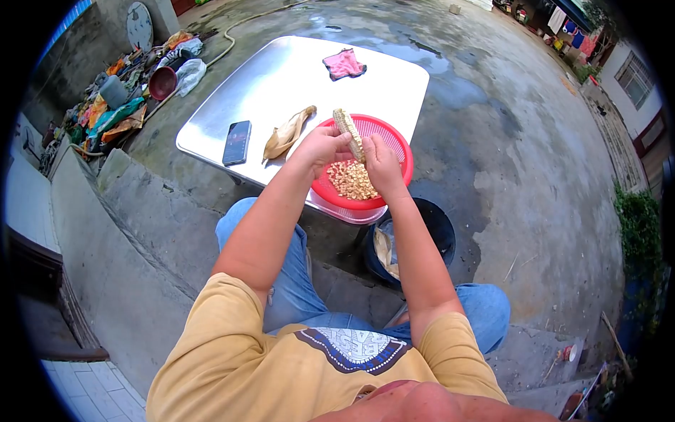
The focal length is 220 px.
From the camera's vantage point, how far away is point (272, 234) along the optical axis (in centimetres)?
32.7

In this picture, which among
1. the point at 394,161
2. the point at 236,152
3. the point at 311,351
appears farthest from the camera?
the point at 236,152

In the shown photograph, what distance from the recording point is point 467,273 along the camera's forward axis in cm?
97.1

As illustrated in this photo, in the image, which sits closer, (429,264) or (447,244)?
(429,264)

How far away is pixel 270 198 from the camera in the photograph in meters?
0.33

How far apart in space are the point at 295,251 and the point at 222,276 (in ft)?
0.58

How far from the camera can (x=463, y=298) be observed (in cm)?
36.5

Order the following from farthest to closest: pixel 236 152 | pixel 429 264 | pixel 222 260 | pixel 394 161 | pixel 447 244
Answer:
pixel 447 244
pixel 236 152
pixel 394 161
pixel 429 264
pixel 222 260

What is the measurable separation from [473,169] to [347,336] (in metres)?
1.30

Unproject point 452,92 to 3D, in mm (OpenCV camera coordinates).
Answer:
(952, -983, 1452)

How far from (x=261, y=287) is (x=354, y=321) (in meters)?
0.23

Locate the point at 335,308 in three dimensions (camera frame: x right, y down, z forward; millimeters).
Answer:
(-7, 341, 722)

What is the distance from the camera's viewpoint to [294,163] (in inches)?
13.22

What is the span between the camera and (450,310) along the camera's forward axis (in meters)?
0.31

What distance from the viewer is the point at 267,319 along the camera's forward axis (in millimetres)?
384

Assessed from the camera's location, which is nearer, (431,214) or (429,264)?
(429,264)

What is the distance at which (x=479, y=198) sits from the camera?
1115 millimetres

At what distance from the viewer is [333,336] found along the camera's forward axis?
0.932 ft

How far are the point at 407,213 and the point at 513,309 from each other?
1135mm

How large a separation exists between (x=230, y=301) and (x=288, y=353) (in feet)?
0.32

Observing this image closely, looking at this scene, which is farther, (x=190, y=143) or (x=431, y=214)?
(x=431, y=214)

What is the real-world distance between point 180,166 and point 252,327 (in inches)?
52.98

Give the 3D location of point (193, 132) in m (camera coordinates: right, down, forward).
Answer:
(-0.511, -0.276, 0.621)
